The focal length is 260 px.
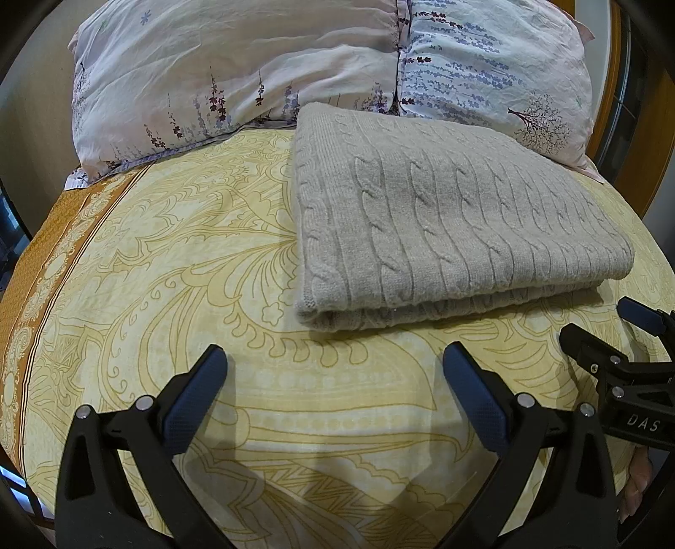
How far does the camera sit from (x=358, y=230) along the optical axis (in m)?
0.11

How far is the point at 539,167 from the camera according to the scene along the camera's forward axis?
0.504 feet

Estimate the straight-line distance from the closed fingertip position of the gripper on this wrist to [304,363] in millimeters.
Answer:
25

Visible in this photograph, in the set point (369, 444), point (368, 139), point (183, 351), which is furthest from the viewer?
point (368, 139)

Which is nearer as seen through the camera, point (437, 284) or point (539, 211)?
point (437, 284)

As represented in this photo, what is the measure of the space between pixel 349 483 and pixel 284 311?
86 millimetres

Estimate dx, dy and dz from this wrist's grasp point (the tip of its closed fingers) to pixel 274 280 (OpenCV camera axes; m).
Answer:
(-0.034, -0.032, 0.009)

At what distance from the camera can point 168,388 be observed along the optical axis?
7.1 centimetres

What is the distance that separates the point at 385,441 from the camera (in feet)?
0.29

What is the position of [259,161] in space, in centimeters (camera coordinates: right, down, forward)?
(-7.5, -11.1, 22.9)

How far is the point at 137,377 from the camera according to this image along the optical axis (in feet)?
0.32

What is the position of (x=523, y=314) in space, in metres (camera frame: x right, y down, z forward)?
(0.111, 0.023, 0.124)

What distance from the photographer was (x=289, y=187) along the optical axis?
0.20 metres

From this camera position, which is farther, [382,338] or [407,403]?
[382,338]

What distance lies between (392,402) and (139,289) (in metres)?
0.16

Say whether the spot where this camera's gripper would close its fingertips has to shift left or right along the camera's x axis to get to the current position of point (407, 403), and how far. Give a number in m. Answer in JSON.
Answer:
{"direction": "right", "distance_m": 0.030}

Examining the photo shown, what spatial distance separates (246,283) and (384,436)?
0.346 ft

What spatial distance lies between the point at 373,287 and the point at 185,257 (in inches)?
4.99

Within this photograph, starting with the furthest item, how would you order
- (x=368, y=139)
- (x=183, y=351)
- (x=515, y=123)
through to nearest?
(x=515, y=123) → (x=368, y=139) → (x=183, y=351)

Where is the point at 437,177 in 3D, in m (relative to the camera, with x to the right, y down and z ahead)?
(0.053, -0.052, 0.123)

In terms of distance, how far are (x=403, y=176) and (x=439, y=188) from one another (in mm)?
21

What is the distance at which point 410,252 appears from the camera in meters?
0.11

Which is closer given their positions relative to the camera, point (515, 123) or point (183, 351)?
point (183, 351)

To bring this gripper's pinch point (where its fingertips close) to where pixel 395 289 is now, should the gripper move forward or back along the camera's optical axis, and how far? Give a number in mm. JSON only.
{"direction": "back", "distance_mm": 30}

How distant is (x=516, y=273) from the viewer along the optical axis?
0.10 meters

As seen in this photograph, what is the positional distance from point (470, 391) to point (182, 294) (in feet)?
0.50

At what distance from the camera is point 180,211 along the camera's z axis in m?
0.19
